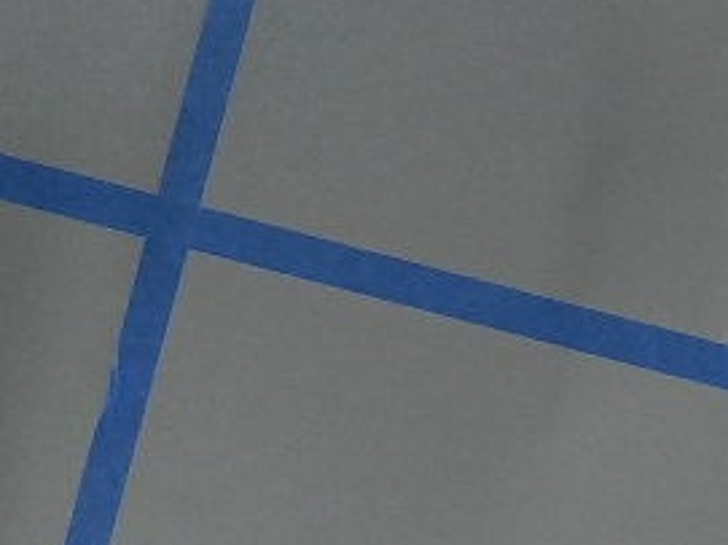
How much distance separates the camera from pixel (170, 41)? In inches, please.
11.2 inches.

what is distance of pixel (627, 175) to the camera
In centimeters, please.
30.2 centimeters.

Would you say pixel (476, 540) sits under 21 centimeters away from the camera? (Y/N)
N.

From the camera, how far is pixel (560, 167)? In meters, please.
0.299 meters.

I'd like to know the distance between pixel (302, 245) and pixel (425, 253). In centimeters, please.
2.9 centimeters.

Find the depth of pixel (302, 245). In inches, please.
11.4 inches.

